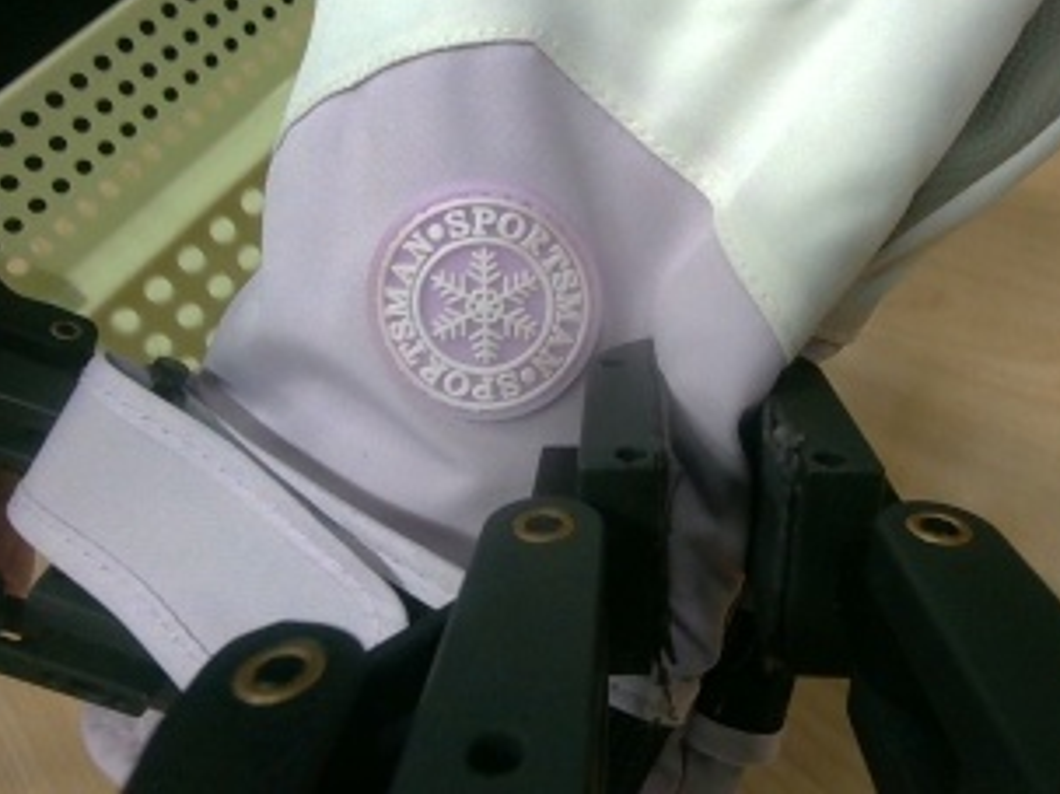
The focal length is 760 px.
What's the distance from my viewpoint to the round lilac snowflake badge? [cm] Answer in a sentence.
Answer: The round lilac snowflake badge sits about 9.7 cm away.
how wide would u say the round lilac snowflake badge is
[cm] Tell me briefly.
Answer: Just about 2.7 cm.
